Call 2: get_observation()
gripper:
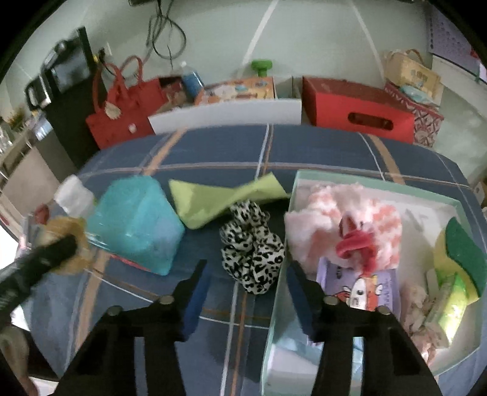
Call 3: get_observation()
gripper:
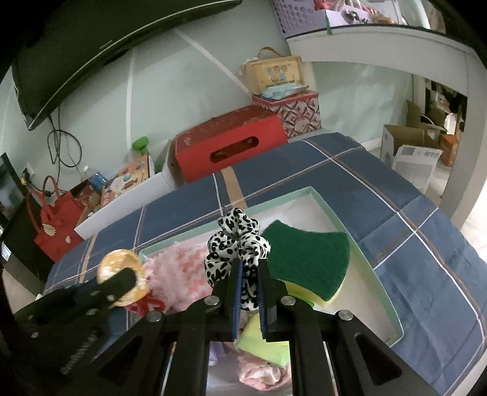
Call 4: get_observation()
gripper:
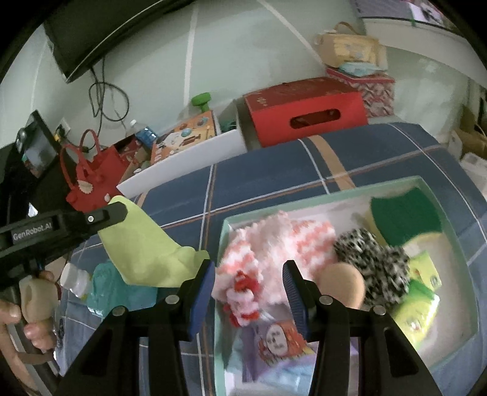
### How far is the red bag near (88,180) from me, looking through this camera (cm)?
45.9 cm

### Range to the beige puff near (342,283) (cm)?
14.0 cm

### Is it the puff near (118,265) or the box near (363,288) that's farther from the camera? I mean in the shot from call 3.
The box

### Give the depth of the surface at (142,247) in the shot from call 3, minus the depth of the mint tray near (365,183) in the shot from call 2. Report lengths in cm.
12.5 cm

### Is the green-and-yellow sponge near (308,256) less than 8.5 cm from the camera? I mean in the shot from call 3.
No

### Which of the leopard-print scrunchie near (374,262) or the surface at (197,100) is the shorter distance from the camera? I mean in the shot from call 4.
The leopard-print scrunchie near (374,262)

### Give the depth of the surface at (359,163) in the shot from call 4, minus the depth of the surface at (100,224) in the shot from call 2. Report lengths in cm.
13.1 cm

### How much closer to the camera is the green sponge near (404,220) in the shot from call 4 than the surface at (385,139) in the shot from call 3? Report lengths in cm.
30.9 cm

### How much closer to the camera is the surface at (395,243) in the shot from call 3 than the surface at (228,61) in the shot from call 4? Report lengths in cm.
30.5 cm

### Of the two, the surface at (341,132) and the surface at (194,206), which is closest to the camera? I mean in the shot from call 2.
The surface at (194,206)

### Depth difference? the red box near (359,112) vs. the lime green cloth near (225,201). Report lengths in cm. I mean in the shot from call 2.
18.4 cm

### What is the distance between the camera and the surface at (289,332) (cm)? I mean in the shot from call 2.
12.1 cm

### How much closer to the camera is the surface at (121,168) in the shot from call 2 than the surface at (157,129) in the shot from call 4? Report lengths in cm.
31.0 cm

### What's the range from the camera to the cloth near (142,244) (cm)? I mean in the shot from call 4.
17.0 cm

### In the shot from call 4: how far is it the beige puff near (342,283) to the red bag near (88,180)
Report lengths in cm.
71.6 cm

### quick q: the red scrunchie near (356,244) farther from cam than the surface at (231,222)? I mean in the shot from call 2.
No

